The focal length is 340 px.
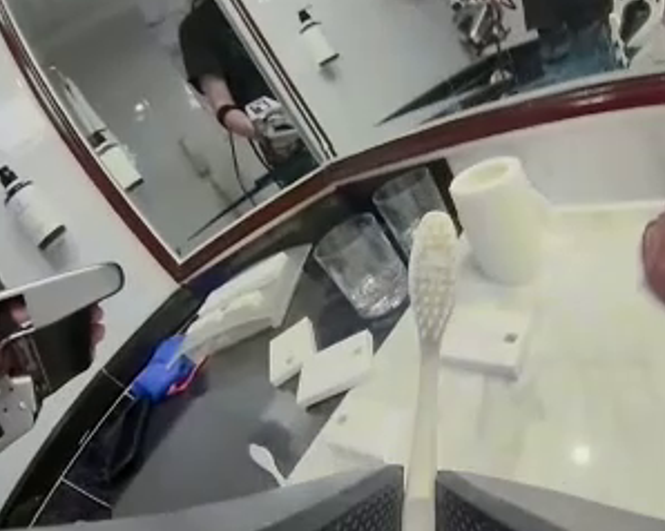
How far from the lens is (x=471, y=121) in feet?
1.098

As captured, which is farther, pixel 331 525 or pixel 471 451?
pixel 471 451

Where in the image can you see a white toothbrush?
[425, 362]

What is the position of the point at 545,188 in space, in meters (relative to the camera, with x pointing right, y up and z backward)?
(0.231, 0.091, -0.319)

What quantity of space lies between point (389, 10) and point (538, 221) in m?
1.196

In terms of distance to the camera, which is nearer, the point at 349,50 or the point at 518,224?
the point at 518,224

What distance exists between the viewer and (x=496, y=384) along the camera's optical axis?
8.33 inches

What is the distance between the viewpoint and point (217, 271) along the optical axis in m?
0.690

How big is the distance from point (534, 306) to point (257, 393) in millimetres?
325

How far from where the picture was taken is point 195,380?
54.0cm

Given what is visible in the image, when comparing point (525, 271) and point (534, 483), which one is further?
point (525, 271)

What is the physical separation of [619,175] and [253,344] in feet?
1.708

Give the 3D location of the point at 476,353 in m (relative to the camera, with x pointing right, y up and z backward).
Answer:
(0.105, -0.066, -0.226)

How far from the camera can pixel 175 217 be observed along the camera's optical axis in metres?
1.748

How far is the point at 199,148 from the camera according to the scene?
1.787 metres

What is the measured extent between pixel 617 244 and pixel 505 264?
4.29 inches

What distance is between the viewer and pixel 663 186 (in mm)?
217

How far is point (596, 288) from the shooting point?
8.45 inches
